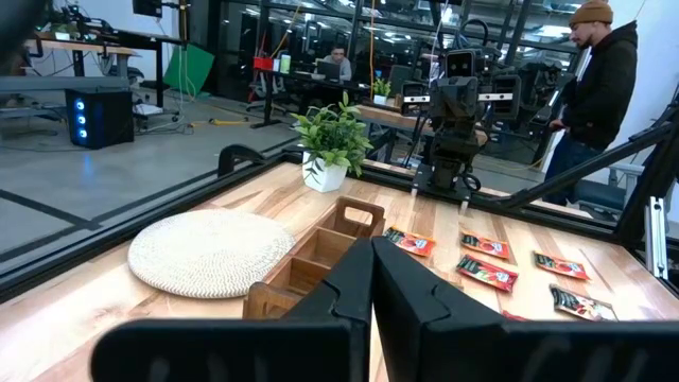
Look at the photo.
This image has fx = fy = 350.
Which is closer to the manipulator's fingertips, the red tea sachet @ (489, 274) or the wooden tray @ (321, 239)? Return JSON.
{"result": "wooden tray"}
